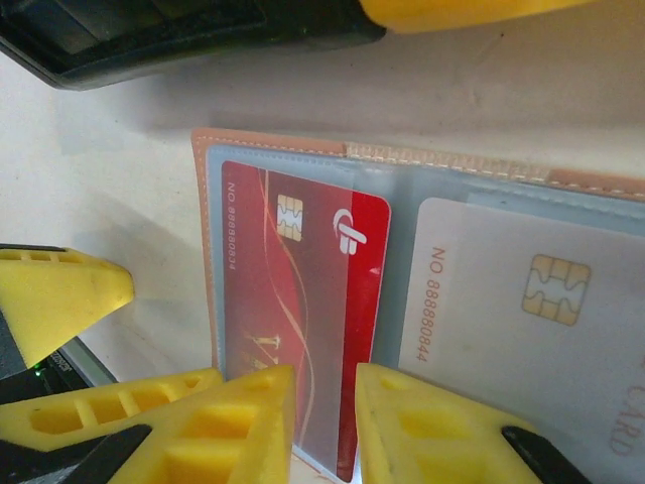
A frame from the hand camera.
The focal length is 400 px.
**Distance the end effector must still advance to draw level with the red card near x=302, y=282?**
0.020 m

